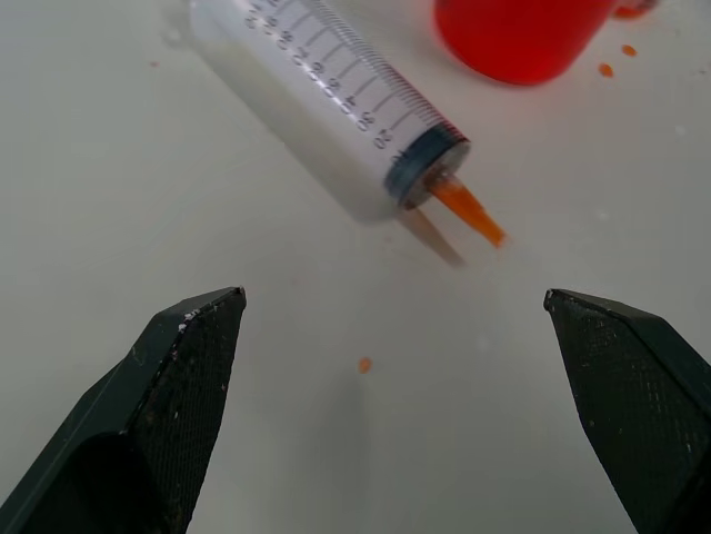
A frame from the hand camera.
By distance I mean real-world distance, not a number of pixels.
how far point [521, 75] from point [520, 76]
0.1 centimetres

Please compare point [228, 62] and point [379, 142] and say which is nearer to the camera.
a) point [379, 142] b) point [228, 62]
a)

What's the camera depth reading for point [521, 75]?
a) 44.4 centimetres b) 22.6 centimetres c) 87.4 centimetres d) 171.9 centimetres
b)

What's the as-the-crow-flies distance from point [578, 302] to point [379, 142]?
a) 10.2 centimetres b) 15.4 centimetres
a)

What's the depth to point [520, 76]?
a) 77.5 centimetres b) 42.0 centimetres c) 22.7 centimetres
c)

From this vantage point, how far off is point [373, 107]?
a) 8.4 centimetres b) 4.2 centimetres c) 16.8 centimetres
c)

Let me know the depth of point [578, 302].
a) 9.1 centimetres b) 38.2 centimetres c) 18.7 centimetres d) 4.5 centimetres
a)

